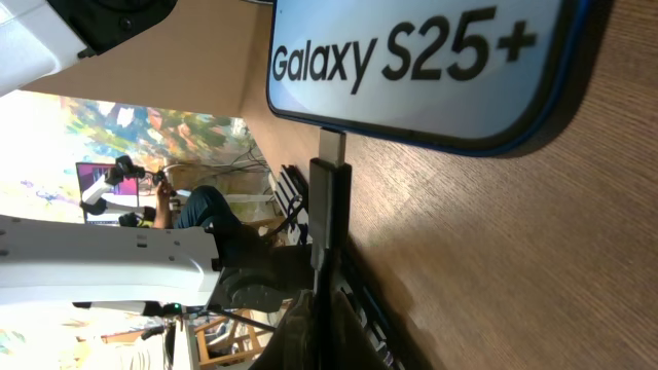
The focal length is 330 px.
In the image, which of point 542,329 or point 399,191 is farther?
point 399,191

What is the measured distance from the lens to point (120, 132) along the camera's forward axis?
238.1 centimetres

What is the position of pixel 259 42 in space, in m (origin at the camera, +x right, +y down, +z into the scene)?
(-0.142, -0.302, 0.710)

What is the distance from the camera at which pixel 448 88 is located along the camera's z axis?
46mm

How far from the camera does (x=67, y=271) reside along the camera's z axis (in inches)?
9.80

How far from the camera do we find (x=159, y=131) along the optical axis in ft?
8.149

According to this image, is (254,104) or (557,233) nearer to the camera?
(557,233)

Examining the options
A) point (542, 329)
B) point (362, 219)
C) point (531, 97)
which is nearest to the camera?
point (531, 97)

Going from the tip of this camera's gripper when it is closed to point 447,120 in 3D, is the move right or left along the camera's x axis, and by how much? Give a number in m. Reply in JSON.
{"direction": "right", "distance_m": 0.017}

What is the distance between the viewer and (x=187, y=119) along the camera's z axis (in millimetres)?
2527

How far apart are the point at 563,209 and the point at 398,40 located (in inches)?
8.38

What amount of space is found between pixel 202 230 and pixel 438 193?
0.231 m

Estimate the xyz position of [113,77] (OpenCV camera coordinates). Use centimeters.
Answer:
(-43.7, -21.9, 68.1)

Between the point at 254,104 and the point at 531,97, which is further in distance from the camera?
the point at 254,104

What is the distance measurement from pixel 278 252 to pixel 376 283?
0.377 feet

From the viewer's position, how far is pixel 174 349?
2.013 meters

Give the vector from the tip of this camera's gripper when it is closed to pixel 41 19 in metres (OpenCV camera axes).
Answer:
(-0.136, -0.114, 0.063)

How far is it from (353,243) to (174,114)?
244.9cm

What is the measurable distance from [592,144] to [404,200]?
0.163 metres

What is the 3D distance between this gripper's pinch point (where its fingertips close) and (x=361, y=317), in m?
0.274

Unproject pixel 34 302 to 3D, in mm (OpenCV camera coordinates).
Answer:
(-220, 90, 250)

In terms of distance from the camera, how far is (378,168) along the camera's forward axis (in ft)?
1.201

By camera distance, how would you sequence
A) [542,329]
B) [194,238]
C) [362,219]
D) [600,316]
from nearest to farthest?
[600,316] → [542,329] → [194,238] → [362,219]

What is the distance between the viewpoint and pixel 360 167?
39.7 cm

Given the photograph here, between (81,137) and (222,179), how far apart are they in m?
0.993

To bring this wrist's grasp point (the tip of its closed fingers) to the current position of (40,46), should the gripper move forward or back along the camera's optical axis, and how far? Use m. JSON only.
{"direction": "forward", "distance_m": 0.070}

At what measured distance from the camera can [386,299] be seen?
355mm
